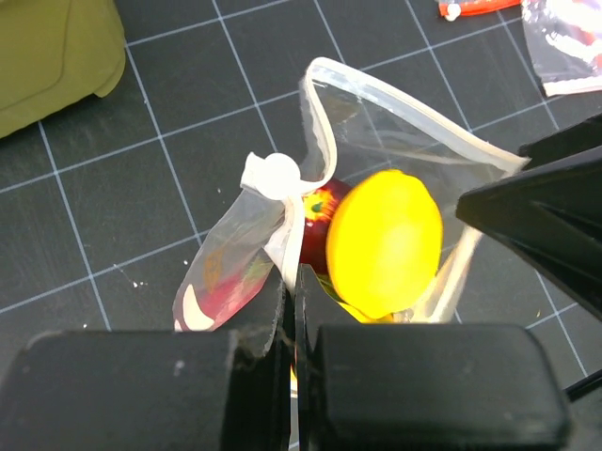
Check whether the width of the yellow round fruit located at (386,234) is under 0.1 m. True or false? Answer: True
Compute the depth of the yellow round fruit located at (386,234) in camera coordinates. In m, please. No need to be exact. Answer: 0.20 m
